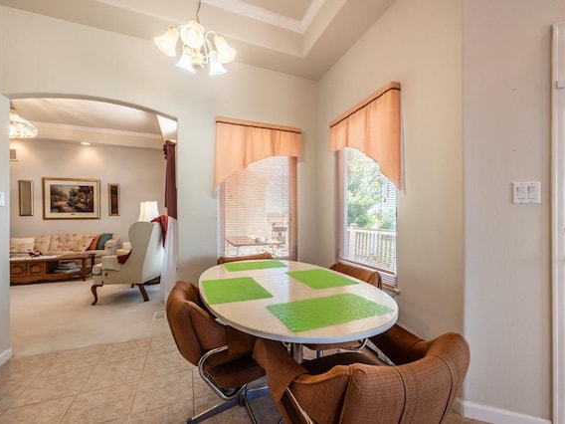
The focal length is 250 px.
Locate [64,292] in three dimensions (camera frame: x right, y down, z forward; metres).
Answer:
(-3.40, 1.25, 4.10)

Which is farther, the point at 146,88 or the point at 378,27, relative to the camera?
the point at 146,88

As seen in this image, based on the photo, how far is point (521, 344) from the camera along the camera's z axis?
1288 millimetres

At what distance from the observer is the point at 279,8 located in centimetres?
233

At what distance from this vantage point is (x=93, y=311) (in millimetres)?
3276

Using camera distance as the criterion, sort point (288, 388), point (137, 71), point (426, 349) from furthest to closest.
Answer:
1. point (137, 71)
2. point (426, 349)
3. point (288, 388)

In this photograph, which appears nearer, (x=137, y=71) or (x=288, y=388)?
(x=288, y=388)

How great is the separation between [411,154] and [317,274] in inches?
42.9

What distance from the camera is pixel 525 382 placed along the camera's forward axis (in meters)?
1.28

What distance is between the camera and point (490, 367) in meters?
1.34

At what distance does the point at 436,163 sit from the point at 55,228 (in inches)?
271

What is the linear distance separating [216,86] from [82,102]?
282 centimetres

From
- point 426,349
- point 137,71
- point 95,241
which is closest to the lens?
point 426,349

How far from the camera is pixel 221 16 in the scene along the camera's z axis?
2298 millimetres

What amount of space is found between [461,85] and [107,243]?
19.6 ft

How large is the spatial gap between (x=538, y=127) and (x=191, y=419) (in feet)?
8.03

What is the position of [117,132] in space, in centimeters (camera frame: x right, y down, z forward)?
(-351, -170, 558)

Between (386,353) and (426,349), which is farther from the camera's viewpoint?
(386,353)

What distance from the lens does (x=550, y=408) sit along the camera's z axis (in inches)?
48.7

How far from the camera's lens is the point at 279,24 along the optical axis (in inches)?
96.8

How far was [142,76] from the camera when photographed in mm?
2397

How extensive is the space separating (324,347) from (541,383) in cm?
127

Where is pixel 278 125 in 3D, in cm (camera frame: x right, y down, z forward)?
(-4, -96, 279)
